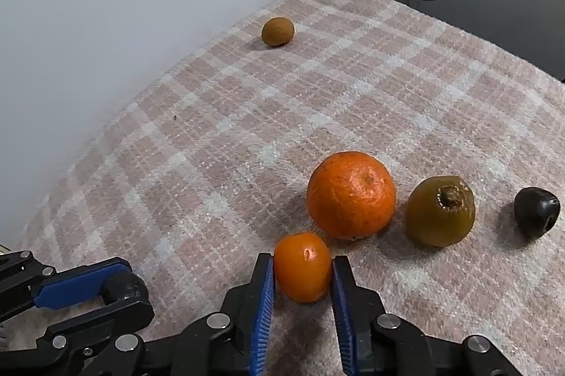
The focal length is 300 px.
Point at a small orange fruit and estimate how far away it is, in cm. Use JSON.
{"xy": [352, 193], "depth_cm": 11.7}
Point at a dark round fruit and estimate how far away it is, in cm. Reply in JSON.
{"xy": [536, 208], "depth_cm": 10.7}
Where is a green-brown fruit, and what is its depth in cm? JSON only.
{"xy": [439, 208], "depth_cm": 11.2}
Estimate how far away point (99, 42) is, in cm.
18.5
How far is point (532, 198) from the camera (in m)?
0.11
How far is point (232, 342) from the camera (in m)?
0.07
